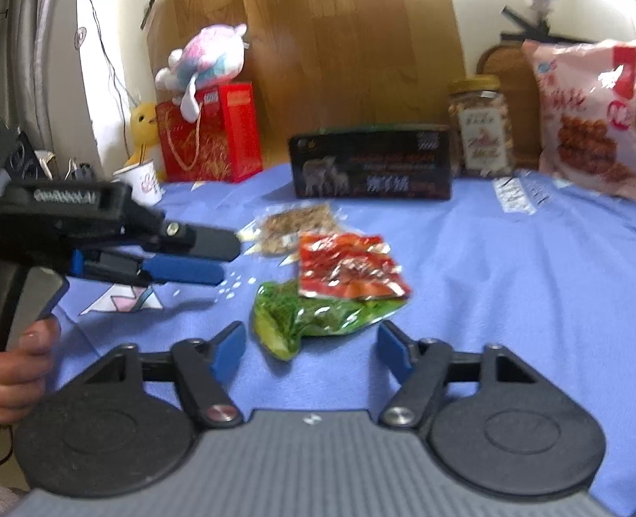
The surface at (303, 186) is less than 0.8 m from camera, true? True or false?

true

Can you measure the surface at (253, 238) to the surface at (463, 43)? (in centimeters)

Roughly 47.6 cm.

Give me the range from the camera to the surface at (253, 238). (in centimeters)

29.4 cm.

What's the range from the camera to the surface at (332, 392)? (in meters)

Somewhere near 0.133 m.

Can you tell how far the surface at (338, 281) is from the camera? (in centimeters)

Somewhere near 18.9 cm.

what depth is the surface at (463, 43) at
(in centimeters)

Roughly 37.4 cm from the viewpoint.

